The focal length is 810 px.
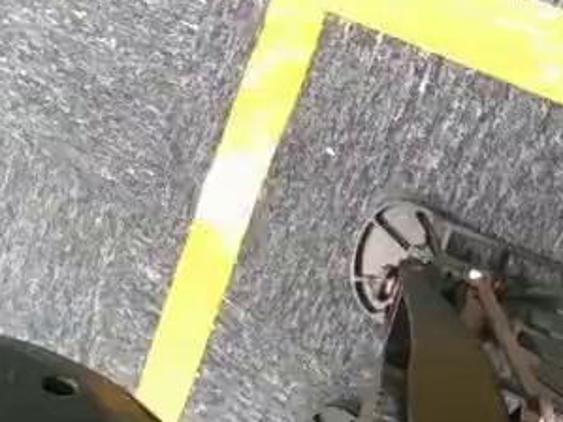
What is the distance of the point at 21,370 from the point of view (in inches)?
7.06

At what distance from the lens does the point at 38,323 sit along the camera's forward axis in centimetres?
86.9

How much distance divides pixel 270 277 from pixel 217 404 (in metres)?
0.14

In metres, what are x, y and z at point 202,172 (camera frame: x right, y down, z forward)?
(-0.074, -0.036, 0.733)

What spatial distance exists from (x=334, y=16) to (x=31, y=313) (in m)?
0.47

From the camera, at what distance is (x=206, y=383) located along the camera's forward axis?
0.76m

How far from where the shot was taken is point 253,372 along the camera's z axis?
730mm

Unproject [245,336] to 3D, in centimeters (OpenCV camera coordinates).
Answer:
(-3.5, 11.1, 73.1)

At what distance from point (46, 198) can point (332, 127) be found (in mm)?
348

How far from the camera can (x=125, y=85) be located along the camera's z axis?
2.526 ft

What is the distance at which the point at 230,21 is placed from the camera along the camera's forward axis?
2.297ft

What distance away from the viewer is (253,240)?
0.71m

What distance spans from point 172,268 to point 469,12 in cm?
35.4

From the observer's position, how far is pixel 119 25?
76.5 cm

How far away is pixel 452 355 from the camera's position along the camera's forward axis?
1.367 feet

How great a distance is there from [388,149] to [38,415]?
19.73 inches

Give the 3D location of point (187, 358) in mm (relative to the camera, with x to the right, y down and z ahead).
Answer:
(-91, 139, 766)

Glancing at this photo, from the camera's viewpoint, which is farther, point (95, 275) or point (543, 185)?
point (95, 275)

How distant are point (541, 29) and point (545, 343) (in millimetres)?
214
